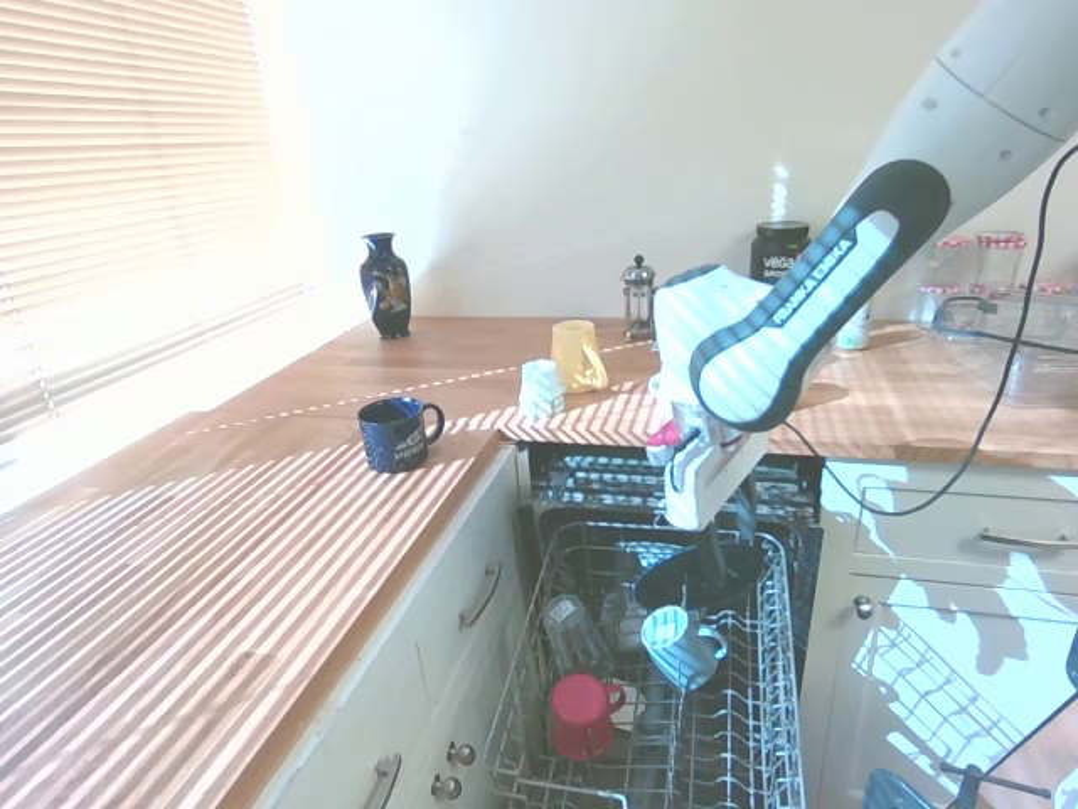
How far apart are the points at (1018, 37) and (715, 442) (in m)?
0.42
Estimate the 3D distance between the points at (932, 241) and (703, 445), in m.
0.30
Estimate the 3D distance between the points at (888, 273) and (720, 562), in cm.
38.6
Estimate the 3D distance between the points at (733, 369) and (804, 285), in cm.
8.8
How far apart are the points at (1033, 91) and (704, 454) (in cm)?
39.9
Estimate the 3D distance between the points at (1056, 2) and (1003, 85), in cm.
4.9
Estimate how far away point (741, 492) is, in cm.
81.7
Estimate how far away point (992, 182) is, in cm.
47.3
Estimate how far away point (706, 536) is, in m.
0.75
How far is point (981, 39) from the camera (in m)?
0.45
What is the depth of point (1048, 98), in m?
0.44
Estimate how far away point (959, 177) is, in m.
0.47
